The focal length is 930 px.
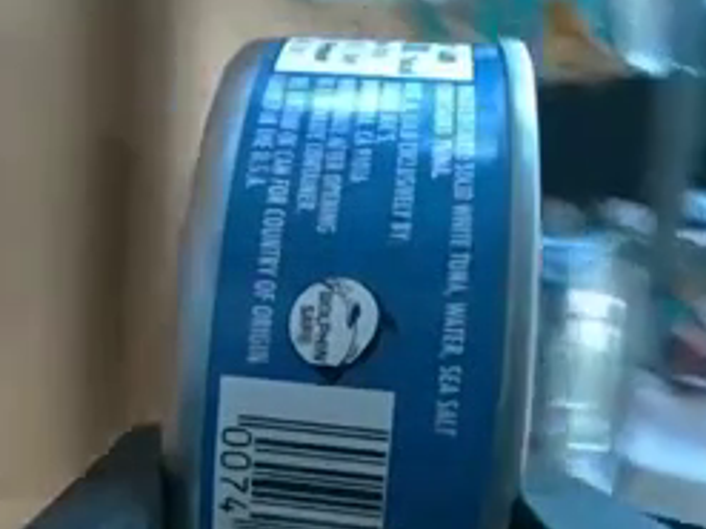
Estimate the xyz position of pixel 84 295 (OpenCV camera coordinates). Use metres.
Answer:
(-0.074, 0.009, 0.247)

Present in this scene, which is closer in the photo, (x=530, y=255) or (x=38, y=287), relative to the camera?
(x=530, y=255)

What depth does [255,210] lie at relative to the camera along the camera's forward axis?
0.087 m

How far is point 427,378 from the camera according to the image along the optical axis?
8.3cm

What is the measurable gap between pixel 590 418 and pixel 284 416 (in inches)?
8.92

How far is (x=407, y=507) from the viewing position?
0.276 ft

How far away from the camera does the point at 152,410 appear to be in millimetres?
277

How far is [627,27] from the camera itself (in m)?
0.294

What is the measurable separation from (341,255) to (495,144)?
1.8cm

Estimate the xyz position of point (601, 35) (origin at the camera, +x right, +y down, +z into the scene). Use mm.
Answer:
(71, -66, 285)

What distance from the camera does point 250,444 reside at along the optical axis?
8.4 cm

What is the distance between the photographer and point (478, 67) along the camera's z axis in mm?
98

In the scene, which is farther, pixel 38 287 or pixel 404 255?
pixel 38 287

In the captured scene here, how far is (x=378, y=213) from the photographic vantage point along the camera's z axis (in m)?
0.086

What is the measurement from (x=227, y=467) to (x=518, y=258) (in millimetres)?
33

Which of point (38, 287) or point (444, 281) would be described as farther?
point (38, 287)

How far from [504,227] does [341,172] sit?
0.052ft

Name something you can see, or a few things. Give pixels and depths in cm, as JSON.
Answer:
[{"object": "blue-labelled can", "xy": [355, 333], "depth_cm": 8.4}]
